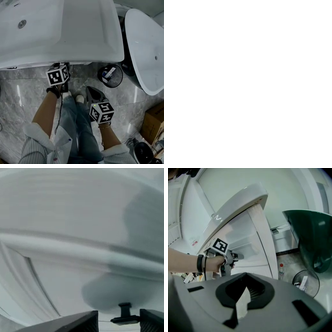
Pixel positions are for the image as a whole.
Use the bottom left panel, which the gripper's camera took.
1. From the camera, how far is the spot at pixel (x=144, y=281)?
The spot at pixel (x=144, y=281) sits about 58 millimetres away.
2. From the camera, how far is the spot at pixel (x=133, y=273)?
The spot at pixel (x=133, y=273) sits about 55 millimetres away.
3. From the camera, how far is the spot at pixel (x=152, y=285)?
The spot at pixel (x=152, y=285) sits about 58 millimetres away.
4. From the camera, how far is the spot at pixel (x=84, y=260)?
The spot at pixel (x=84, y=260) sits about 68 millimetres away.
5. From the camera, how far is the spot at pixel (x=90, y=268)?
The spot at pixel (x=90, y=268) sits about 70 millimetres away.
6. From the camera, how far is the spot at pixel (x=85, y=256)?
The spot at pixel (x=85, y=256) sits about 56 millimetres away.
